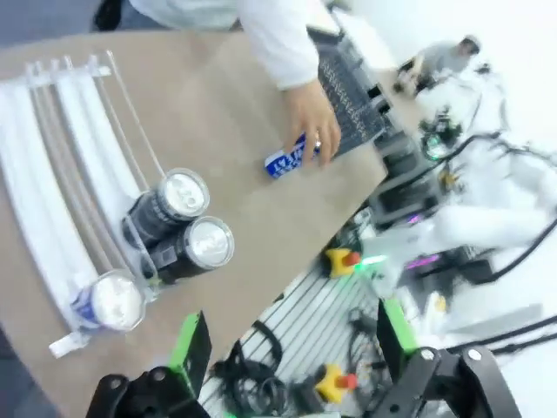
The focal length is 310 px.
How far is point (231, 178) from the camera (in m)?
0.57
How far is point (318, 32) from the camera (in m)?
1.33
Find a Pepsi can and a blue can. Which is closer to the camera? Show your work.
Pepsi can: pixel (202, 247), depth: about 31.0 cm
Blue can: pixel (279, 163), depth: about 63.7 cm
Depths: 31.0 < 63.7
Closer: Pepsi can
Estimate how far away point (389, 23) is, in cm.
311.8
